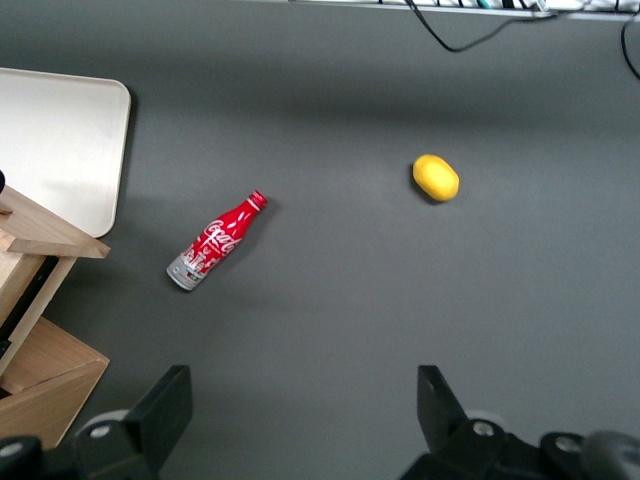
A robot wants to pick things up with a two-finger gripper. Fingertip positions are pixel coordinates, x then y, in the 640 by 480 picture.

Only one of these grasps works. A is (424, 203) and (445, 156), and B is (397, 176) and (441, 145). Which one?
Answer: A

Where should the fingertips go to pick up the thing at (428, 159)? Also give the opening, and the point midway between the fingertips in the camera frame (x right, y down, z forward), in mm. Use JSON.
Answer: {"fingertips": [[417, 197], [449, 160]], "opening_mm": 81, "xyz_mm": [178, -100, 630]}

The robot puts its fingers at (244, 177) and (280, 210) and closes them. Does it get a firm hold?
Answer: No

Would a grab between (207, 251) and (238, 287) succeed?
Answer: No

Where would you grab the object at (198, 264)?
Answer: [[197, 229], [229, 265]]

